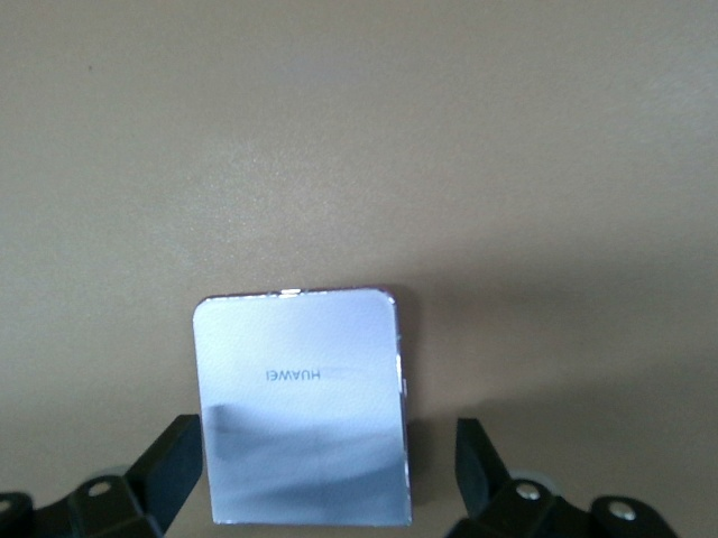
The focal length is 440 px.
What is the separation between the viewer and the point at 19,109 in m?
0.18

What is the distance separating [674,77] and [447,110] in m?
0.08

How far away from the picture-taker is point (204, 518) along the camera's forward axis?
17.5 centimetres

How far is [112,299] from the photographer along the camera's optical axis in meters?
0.18

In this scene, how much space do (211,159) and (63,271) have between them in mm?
79

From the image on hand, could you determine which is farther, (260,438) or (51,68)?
(51,68)

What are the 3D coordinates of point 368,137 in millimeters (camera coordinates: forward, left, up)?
(166, -3, 51)

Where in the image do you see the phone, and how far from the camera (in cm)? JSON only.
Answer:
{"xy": [298, 381], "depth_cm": 15.4}

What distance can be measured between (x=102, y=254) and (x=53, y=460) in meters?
0.09

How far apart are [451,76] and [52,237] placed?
0.17m

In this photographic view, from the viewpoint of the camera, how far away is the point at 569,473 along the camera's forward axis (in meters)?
0.16

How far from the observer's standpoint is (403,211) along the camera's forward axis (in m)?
0.17

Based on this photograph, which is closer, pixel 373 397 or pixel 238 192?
pixel 373 397

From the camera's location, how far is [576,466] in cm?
16.0

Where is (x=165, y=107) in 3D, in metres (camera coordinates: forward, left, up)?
(0.174, 0.079, 0.066)

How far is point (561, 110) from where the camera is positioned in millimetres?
158

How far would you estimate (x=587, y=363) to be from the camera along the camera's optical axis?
159 mm
